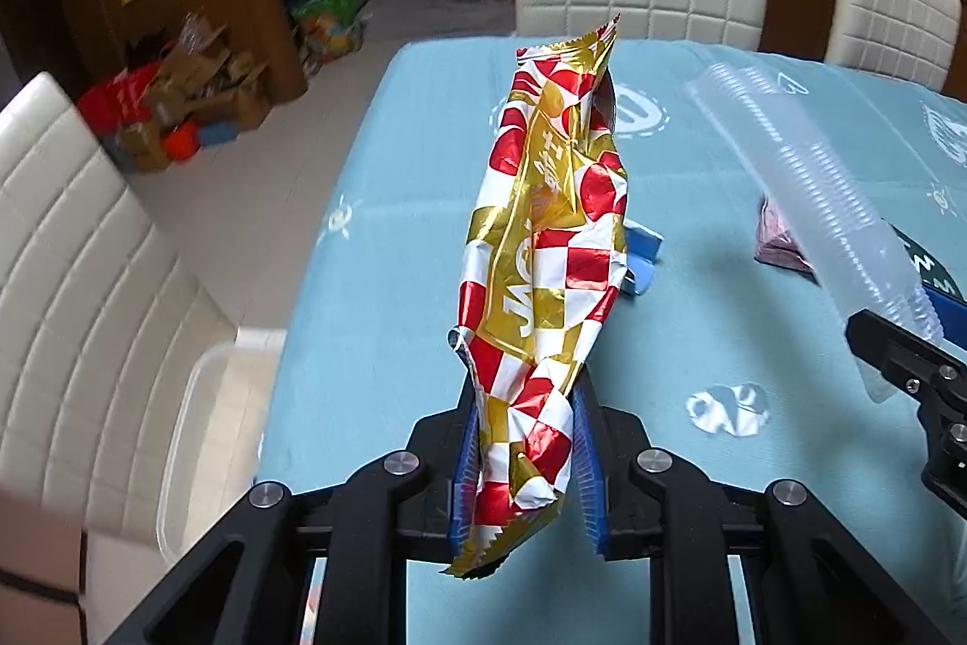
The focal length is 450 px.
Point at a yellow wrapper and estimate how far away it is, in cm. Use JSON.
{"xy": [545, 264], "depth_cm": 12.9}
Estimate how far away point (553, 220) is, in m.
0.136
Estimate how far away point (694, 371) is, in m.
0.238
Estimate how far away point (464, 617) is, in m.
0.159
